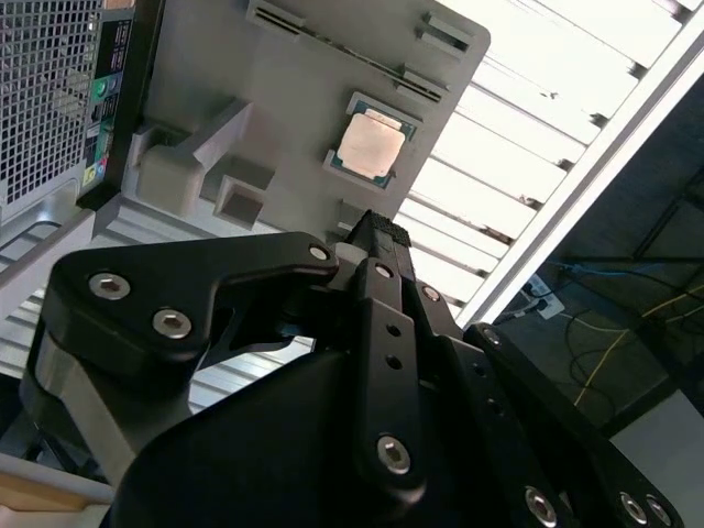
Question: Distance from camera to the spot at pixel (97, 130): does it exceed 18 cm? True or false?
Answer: true

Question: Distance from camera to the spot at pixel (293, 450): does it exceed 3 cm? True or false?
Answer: true

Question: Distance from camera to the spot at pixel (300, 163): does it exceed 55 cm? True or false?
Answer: false

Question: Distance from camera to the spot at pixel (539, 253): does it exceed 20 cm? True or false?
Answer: true

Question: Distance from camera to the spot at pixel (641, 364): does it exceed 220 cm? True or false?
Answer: false

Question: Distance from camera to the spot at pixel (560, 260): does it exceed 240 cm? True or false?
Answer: false

